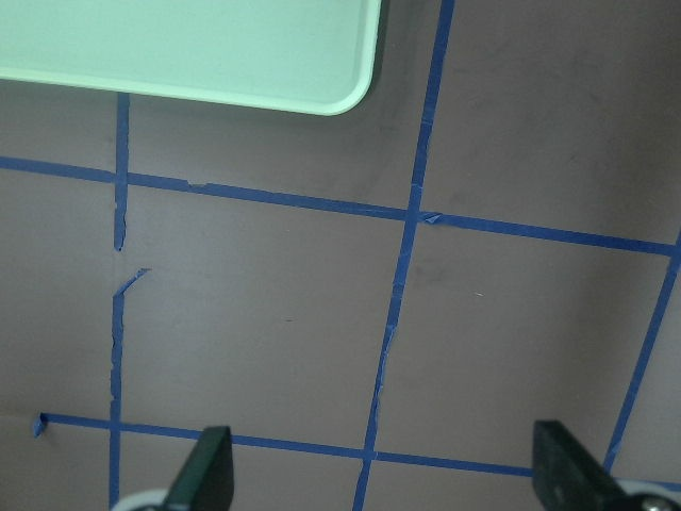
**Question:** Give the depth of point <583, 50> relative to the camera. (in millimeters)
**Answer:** 381

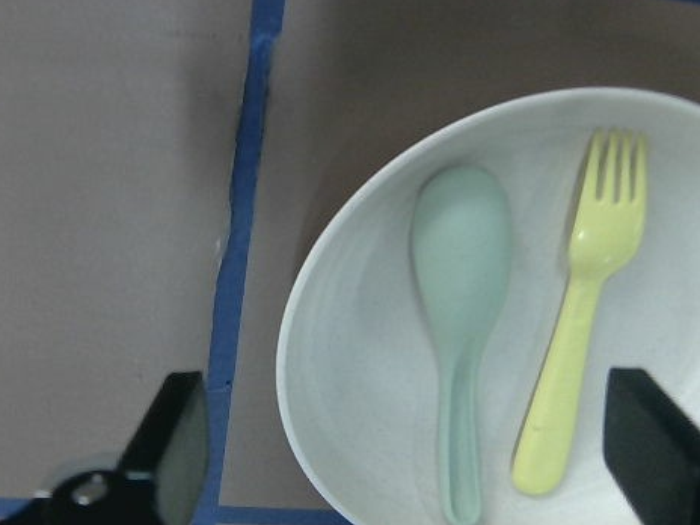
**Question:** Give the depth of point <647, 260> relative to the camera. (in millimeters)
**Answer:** 271

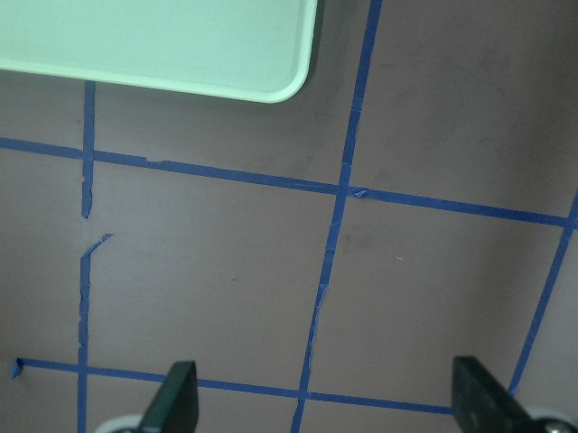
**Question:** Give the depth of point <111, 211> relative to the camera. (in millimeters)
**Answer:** 407

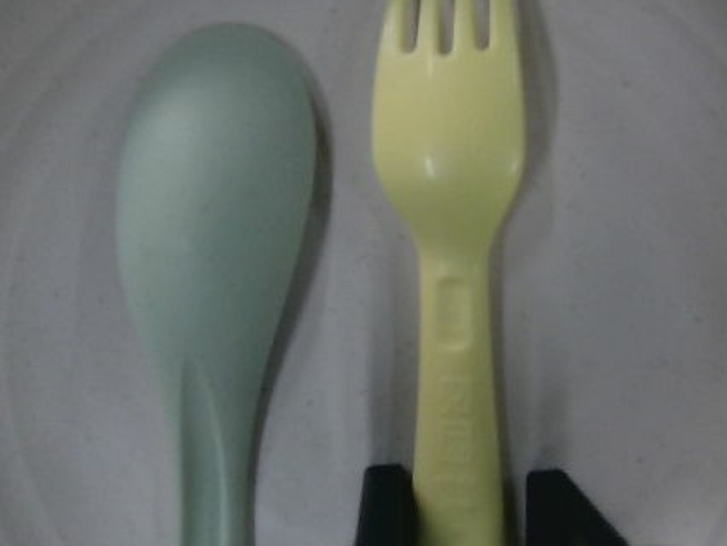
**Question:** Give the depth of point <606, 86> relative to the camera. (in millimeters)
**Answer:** 137

